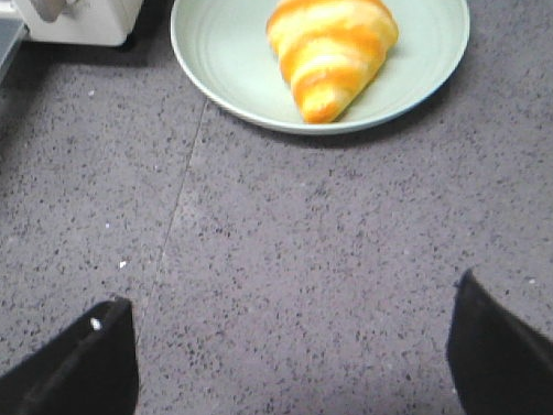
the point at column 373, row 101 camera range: 34.5 centimeters
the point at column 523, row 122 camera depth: 33.8 centimeters
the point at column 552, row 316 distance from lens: 27.7 centimeters
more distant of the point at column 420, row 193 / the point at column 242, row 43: The point at column 242, row 43
